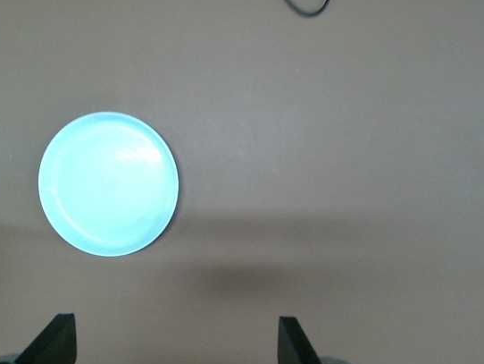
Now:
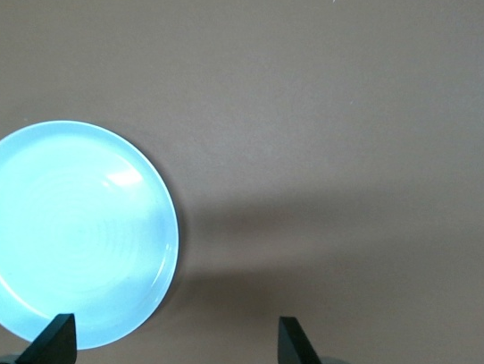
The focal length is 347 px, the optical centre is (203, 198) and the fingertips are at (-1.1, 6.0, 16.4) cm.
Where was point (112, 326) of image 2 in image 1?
[126, 245]
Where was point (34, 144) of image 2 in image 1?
[97, 124]
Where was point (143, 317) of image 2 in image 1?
[148, 242]
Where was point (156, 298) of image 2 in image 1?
[159, 231]
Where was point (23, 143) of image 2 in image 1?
[91, 123]
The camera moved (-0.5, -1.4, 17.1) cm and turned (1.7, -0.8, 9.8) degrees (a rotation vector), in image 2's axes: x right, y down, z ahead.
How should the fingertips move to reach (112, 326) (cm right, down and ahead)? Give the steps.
Match in image 1: (126, 245)
Lens distortion: small
Without the rotation = (126, 245) rotated by (-1.7, 0.8, -9.8) degrees = (141, 267)
Parallax in y = 267 − 326 = -59 px
Pixels from centre = 267 − 198 = 69 px
Depth = (focal length × move down − pixels from centre × move ahead) / parallax = (347 × (-1.4) − 69 × 17.1) / (-59) = (-485.8 − 1179.9) / (-59) = -1665.7 / (-59) = 28.2 cm
Right of the camera = (x − centre x) × depth / focal length = (112 − 203) × 28.2 / 347 = -7.4 cm
Down from the camera = (y − centre y) × depth / focal length = (326 − 198) × 28.2 / 347 = 10.4 cm
Offset = (right, down, depth) − fingertips = (-7.4, 10.4, 28.2) − (-1.1, 6.0, 16.4) = (-6.3, 4.4, 11.8) cm
Between the fingers? no
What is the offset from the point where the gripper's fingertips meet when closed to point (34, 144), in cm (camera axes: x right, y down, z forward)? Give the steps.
Match in image 1: (97, 124)
Lens distortion: small
Without the rotation = (97, 124) rotated by (-1.7, 0.8, -9.8) degrees = (93, 153)
Parallax in x = 93 − 34 = 59 px
Pixels from centre = 93 − 203 = -110 px
Depth = (focal length × move right − pixels from centre × move ahead) / parallax = (347 × (-0.5) − (-110) × 17.1) / 59 = (-173.5 − (-1881)) / 59 = 1707.5 / 59 = 28.9 cm
Right of the camera = (x − centre x) × depth / focal length = (34 − 203) × 28.9 / 347 = -14.1 cm
Down from the camera = (y − centre y) × depth / focal length = (144 − 198) × 28.9 / 347 = -4.5 cm
Offset = (right, down, depth) − fingertips = (-14.1, -4.5, 28.9) − (-1.1, 6.0, 16.4) = (-13.0, -10.5, 12.5) cm
Between the fingers? no
